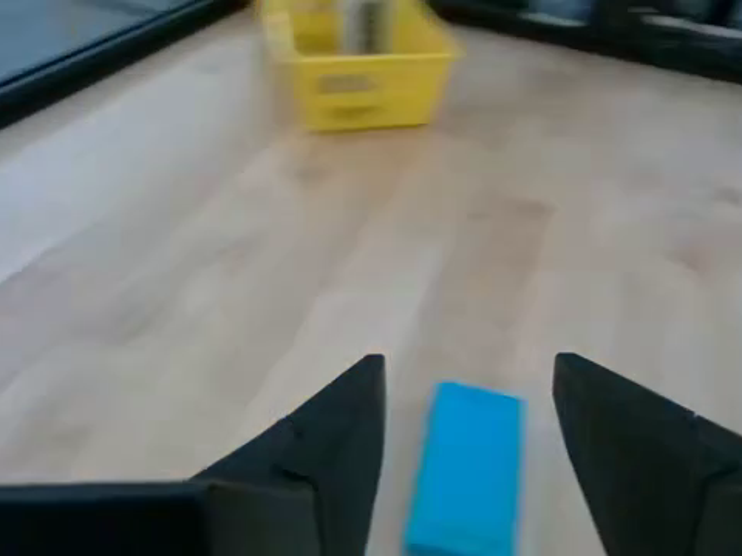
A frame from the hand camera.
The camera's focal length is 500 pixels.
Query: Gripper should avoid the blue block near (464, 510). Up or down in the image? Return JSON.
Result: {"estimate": "up"}
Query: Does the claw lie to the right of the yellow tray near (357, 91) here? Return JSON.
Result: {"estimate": true}
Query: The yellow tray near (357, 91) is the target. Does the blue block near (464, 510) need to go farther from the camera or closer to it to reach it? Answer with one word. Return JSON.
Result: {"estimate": "farther"}
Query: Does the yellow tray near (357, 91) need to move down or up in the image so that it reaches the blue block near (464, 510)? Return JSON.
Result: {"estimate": "down"}
